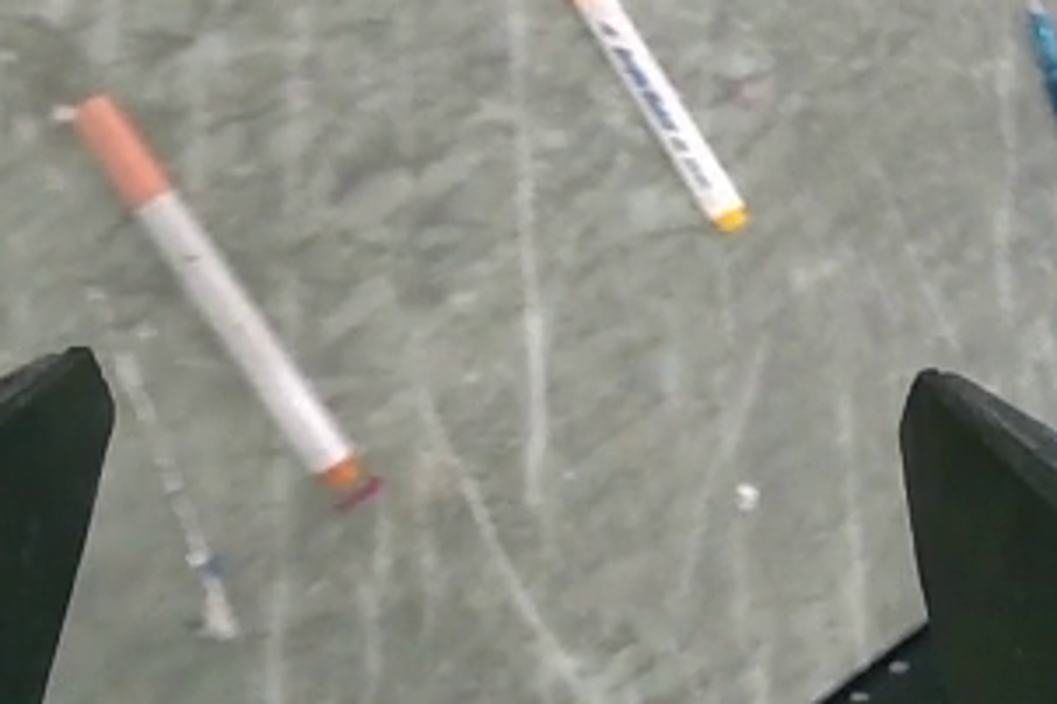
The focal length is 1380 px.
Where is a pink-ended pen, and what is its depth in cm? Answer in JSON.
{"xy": [138, 180], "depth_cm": 36.0}
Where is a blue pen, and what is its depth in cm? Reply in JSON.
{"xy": [1048, 50], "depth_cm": 57.4}
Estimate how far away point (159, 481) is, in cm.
35.6
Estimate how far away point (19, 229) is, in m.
0.348
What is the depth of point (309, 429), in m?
0.373
